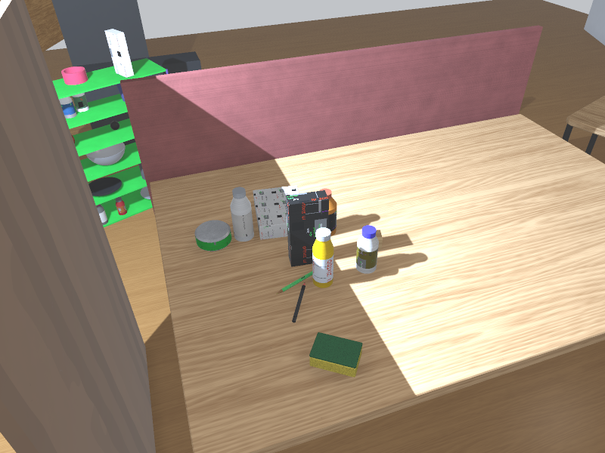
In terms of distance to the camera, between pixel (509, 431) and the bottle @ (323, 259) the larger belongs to pixel (509, 431).
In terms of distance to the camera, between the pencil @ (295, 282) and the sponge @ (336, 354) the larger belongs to the pencil.
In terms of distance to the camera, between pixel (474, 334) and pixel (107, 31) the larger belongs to pixel (107, 31).
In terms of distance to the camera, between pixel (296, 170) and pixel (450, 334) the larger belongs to pixel (296, 170).
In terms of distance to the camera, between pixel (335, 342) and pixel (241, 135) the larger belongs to pixel (241, 135).
